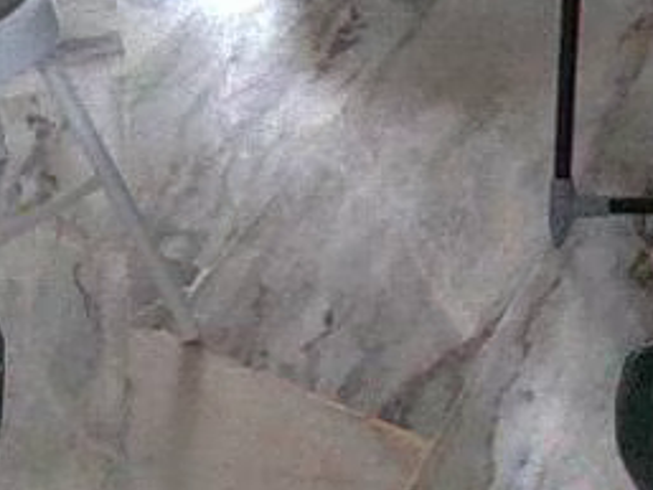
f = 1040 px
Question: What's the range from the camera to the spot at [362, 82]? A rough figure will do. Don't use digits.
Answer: One hundred thirty-two centimetres.

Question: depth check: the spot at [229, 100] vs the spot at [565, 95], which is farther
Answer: The spot at [229, 100].

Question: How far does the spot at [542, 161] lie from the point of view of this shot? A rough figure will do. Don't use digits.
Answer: One hundred nineteen centimetres.

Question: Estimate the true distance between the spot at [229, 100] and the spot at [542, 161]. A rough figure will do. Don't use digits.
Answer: Forty centimetres.

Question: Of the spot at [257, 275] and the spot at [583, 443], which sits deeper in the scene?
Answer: The spot at [257, 275].

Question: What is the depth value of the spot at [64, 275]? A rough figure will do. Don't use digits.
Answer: One hundred twelve centimetres.

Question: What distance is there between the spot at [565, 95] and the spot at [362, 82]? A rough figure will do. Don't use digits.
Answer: Thirty-six centimetres.

